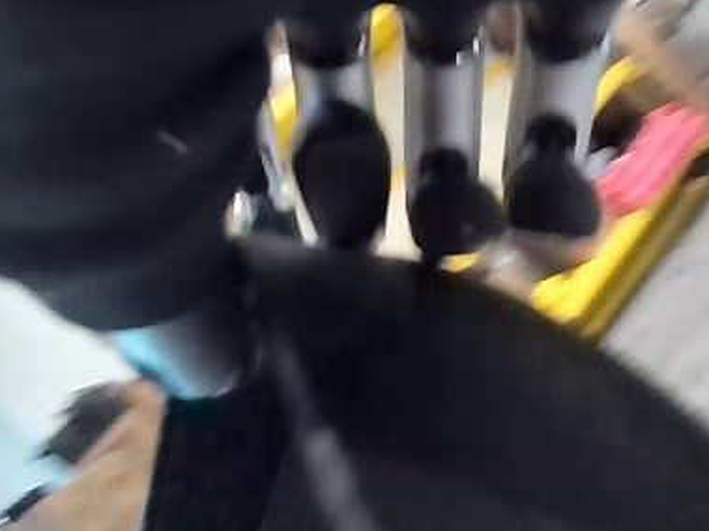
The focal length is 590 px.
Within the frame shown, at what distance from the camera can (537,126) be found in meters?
0.118

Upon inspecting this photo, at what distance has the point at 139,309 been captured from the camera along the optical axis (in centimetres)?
7.9

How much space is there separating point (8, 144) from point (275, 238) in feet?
0.169

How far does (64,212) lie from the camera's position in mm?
67

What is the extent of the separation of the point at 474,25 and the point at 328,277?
0.158ft

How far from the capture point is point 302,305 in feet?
0.317

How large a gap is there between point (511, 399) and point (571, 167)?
0.055 m

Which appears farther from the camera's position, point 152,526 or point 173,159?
point 152,526

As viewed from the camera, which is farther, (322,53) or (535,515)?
(322,53)

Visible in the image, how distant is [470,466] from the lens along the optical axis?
86 mm

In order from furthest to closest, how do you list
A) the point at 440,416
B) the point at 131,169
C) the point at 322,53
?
the point at 322,53, the point at 440,416, the point at 131,169

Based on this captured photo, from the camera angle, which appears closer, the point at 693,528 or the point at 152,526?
the point at 693,528

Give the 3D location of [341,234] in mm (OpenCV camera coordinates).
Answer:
(-3, -7, 129)

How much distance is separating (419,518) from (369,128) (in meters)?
0.079

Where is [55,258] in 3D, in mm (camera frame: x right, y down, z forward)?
(-36, -1, 72)

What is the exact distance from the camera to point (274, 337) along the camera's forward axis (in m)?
0.093

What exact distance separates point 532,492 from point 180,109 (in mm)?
70

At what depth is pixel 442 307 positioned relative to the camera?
0.343 feet

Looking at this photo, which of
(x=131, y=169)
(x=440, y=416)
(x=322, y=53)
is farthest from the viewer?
(x=322, y=53)

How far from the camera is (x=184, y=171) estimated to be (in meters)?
0.068

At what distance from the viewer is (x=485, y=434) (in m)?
0.089

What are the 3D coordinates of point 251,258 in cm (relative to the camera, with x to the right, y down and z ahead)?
(-1.7, -0.1, 9.7)

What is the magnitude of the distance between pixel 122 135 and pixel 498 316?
0.069m
